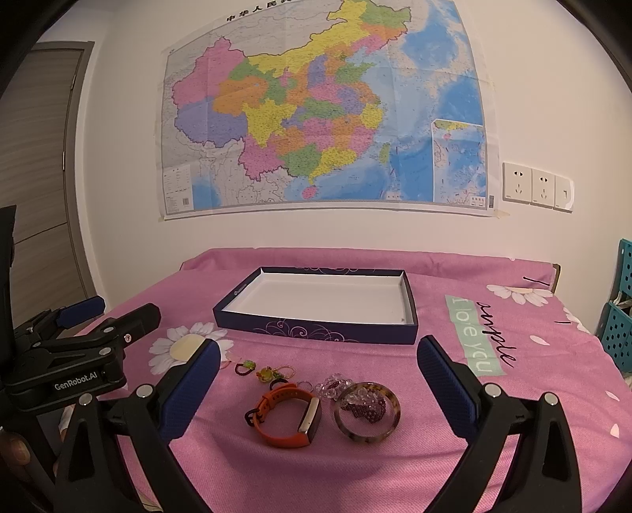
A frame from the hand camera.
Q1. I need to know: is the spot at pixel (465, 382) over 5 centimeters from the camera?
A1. Yes

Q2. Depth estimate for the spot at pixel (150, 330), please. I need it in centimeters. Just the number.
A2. 13.3

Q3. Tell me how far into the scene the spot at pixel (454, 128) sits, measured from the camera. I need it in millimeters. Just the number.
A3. 395

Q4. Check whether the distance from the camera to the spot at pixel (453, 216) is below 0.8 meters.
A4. Yes

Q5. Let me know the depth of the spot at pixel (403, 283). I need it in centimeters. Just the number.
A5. 43.8

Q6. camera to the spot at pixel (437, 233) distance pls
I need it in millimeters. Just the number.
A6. 493

